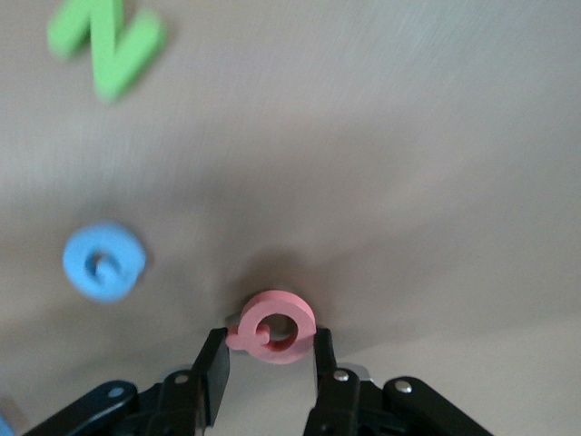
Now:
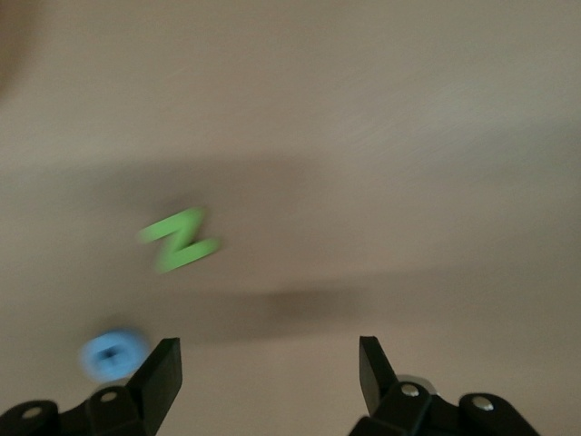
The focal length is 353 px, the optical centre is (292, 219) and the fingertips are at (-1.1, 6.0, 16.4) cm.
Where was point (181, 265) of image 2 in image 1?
[129, 76]
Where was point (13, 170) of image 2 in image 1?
out of view
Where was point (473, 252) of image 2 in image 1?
out of view
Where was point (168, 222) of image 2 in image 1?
[74, 4]
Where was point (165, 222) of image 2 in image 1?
[71, 5]
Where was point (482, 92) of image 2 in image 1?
out of view
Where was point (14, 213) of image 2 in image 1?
out of view
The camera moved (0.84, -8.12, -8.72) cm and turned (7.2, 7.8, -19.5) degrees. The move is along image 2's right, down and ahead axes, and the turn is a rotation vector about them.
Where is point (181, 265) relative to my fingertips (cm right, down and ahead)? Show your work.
Match in image 1: (129, 76)
Lens distortion: small
Corrected for the turn = (129, 76) rotated by (-7.2, -7.8, 19.5) degrees = (130, 64)
Parallax in y = 64 - 265 = -201 px
Pixels from centre = 64 - 219 = -155 px
Depth = (focal length · move down - pixels from centre · move ahead) / parallax = (353 · (-8.12) - (-155) · (-8.72)) / (-201) = (-2866.36 - 1351.6) / (-201) = -4217.96 / (-201) = 21.0 cm
Right of the camera = (x - centre x) · depth / focal length = (181 - 292) · 21.0 / 353 = -6.6 cm
Down from the camera = (y - centre y) · depth / focal length = (265 - 219) · 21.0 / 353 = 2.7 cm
From the fingertips = (right, down, depth) - fingertips = (-6.6, 2.7, 21.0) - (-1.1, 6.0, 16.4) = (-5.5, -3.3, 4.6) cm
Between the fingers? no
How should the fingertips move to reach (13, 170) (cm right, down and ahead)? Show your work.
Match in image 1: out of view, so can't triangulate
Depth ≈ 20.9 cm
Right of the camera ≈ -16.8 cm
Down from the camera ≈ -3.0 cm
From the fingertips = (right, down, depth) - fingertips = (-16.8, -3.0, 20.9) - (-1.1, 6.0, 16.4) = (-15.7, -9.0, 4.5) cm
Between the fingers? no
